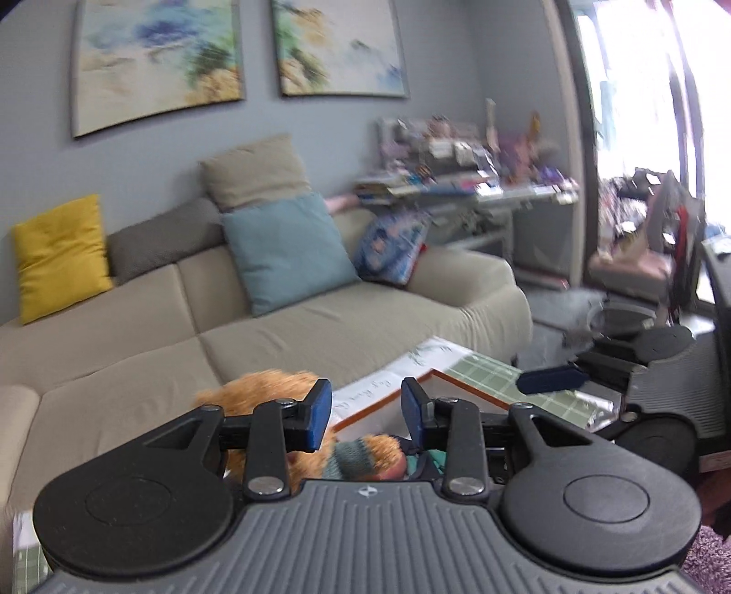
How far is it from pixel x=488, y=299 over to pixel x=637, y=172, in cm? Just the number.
131
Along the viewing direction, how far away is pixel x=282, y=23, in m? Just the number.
1.18
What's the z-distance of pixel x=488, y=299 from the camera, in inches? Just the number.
42
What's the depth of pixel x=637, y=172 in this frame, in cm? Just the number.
131
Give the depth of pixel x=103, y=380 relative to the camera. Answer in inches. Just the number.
32
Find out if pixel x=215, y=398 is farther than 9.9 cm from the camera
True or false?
True.
